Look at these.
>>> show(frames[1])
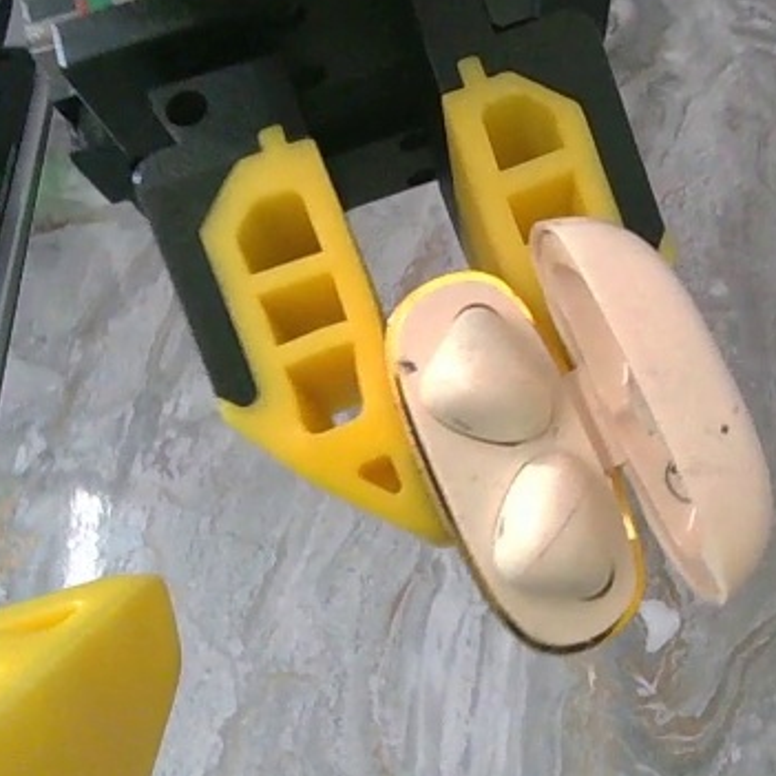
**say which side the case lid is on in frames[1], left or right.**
right

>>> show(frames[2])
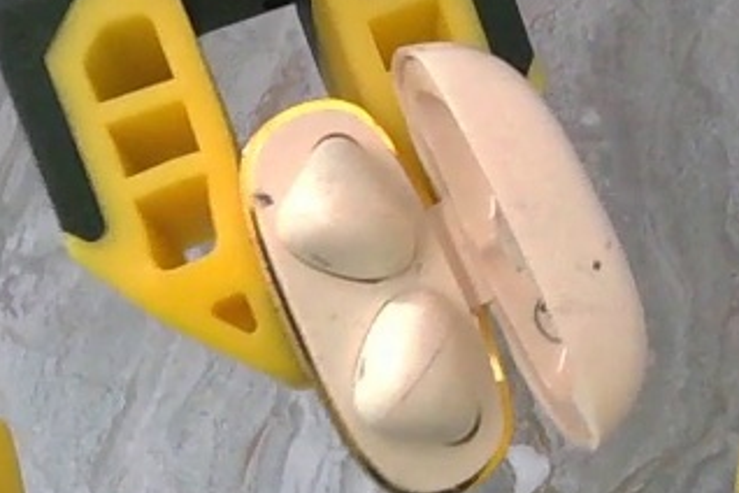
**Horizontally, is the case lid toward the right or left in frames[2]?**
right

